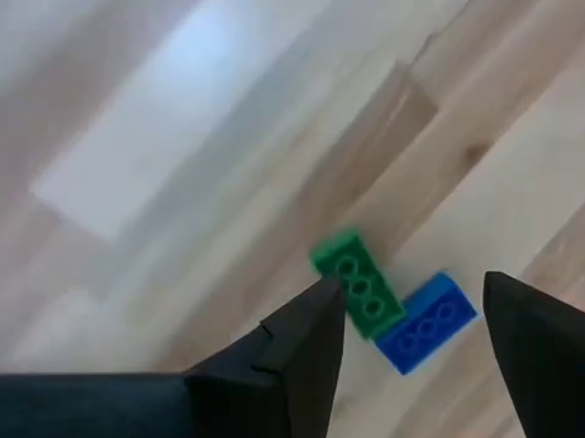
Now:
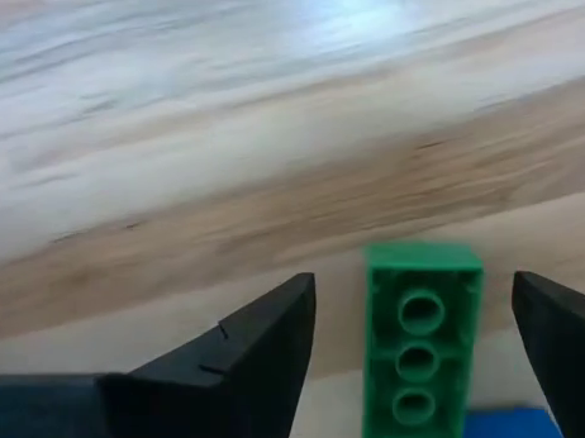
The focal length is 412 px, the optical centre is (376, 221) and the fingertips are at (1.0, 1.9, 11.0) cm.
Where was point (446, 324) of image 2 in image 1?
[362, 265]
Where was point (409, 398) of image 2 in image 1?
[371, 306]
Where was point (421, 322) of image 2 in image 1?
[350, 272]
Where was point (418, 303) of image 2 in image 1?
[343, 264]
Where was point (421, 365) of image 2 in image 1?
[363, 289]
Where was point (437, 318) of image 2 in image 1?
[355, 267]
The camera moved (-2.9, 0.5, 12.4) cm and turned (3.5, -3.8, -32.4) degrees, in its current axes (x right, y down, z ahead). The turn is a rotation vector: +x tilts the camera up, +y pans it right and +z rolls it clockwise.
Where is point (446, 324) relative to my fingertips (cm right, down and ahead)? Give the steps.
In image 1: (362, 265)
Lens distortion: small
Corrected for the turn = (362, 265) rotated by (-3.5, 3.8, 32.4) degrees = (359, 282)
Shift in x = 359 − 446 = -87 px
Pixels from centre = 359 − 376 = -17 px
Depth = (focal length × move right − pixels from centre × move ahead) / shift = (412 × (-2.9) − (-17) × 12.4) / (-87) = (-1194.8 − (-210.8)) / (-87) = -984 / (-87) = 11.3 cm
Right of the camera = (x − centre x) × depth / focal length = (446 − 376) × 11.3 / 412 = 1.9 cm
Down from the camera = (y − centre y) × depth / focal length = (324 − 221) × 11.3 / 412 = 2.8 cm
From the fingertips = (right, down, depth) − fingertips = (1.9, 2.8, 11.3) − (1.0, 1.9, 11.0) = (0.9, 0.9, 0.3) cm
Would the fingertips close on that exact spot? yes
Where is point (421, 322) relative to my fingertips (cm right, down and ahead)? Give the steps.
In image 1: (350, 272)
Lens distortion: small
Corrected for the turn = (350, 272) rotated by (-3.5, 3.8, 32.4) degrees = (346, 282)
Shift in x = 346 − 421 = -75 px
Pixels from centre = 346 − 376 = -30 px
Depth = (focal length × move right − pixels from centre × move ahead) / shift = (412 × (-2.9) − (-30) × 12.4) / (-75) = (-1194.8 − (-372)) / (-75) = -822.8 / (-75) = 11.0 cm
Right of the camera = (x − centre x) × depth / focal length = (421 − 376) × 11.0 / 412 = 1.2 cm
Down from the camera = (y − centre y) × depth / focal length = (322 − 221) × 11.0 / 412 = 2.7 cm
From the fingertips = (right, down, depth) − fingertips = (1.2, 2.7, 11.0) − (1.0, 1.9, 11.0) = (0.2, 0.8, 0.0) cm
Would the fingertips close on that exact spot? yes
